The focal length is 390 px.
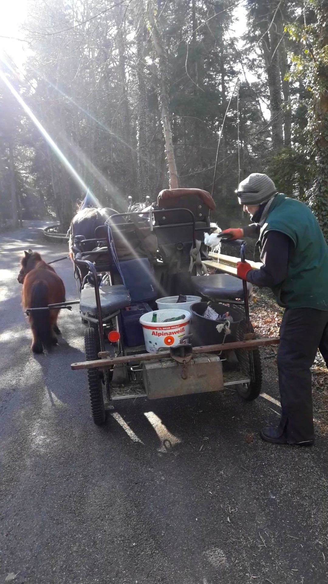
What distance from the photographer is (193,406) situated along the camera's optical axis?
4.20 metres

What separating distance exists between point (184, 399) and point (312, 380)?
1.50 meters

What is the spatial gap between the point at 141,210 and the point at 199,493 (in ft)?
15.5

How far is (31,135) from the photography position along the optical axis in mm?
37594

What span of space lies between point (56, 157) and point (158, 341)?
32.1 meters

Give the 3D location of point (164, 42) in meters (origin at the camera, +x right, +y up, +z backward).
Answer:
(0.03, 10.33, -16.12)

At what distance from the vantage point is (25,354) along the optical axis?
247 inches

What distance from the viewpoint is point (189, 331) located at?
3697mm

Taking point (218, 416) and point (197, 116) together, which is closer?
point (218, 416)

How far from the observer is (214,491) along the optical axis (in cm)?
284

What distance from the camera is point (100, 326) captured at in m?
3.54

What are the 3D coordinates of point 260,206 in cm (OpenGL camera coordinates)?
(81, 71, -326)

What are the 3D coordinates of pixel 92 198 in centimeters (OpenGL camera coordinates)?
(-160, 210, -872)

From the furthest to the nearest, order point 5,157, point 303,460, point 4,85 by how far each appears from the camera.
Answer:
point 5,157 → point 4,85 → point 303,460

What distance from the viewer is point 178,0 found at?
16938 mm

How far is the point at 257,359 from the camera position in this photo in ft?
12.4

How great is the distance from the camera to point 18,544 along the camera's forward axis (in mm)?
2535

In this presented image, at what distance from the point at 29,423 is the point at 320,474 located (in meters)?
2.87

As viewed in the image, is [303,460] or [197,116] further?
[197,116]

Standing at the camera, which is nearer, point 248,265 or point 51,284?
point 248,265

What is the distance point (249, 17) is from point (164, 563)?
21187mm

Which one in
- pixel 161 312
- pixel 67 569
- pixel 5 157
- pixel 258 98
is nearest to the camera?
pixel 67 569

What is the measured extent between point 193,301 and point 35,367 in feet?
9.41
